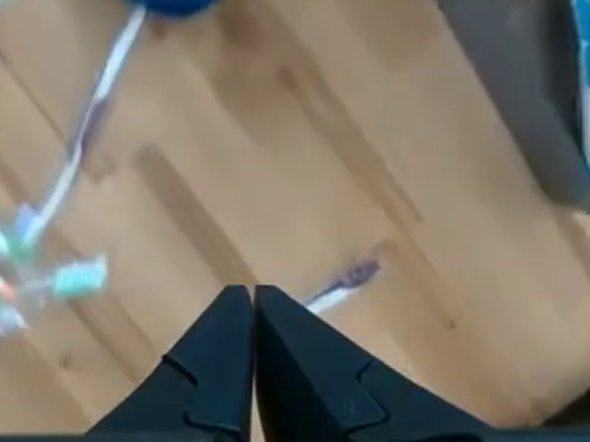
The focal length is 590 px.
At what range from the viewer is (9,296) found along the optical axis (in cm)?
32.4

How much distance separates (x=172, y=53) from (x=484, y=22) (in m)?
0.182

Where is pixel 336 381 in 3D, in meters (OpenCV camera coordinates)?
(0.005, 0.019, 0.070)

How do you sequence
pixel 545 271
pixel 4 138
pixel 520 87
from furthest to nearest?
1. pixel 545 271
2. pixel 520 87
3. pixel 4 138

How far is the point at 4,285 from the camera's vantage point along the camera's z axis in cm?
32.3

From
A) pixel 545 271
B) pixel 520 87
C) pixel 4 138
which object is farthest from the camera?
pixel 545 271

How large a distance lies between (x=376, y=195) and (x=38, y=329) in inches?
8.43

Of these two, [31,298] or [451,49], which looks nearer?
[31,298]

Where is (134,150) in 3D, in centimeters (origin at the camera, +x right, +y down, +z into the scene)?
(-9.4, -4.1, 33.2)

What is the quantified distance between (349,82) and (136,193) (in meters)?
0.140

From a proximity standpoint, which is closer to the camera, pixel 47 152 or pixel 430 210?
pixel 47 152

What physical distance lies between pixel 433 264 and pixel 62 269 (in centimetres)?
22.0

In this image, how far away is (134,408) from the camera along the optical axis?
0.062m

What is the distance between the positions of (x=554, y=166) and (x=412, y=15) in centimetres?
11.7

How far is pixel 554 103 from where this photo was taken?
0.366m

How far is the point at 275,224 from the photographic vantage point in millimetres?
348

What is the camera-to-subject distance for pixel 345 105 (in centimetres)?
35.1

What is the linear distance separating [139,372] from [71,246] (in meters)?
0.085

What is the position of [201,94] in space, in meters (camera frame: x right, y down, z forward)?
(-0.055, -0.073, 0.336)

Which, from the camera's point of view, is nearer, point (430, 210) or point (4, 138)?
point (4, 138)

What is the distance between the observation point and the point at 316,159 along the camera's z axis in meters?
0.350

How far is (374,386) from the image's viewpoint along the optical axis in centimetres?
7.0

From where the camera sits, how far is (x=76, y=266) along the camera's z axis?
1.080 ft
